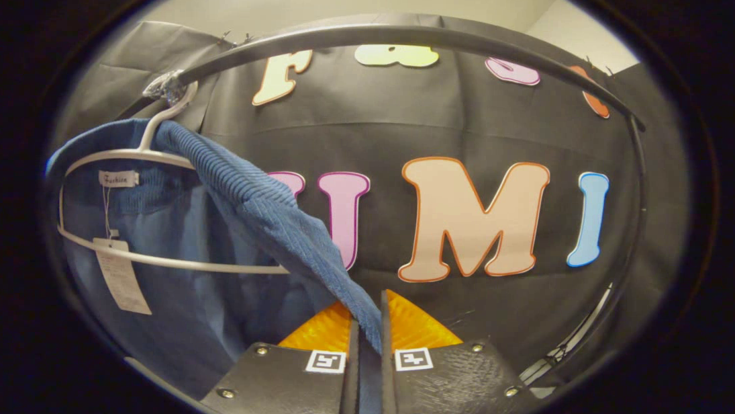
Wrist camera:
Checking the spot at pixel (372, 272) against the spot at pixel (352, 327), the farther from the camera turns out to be the spot at pixel (372, 272).
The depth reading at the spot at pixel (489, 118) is 16.1 inches.
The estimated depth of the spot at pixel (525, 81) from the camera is 15.6 inches.
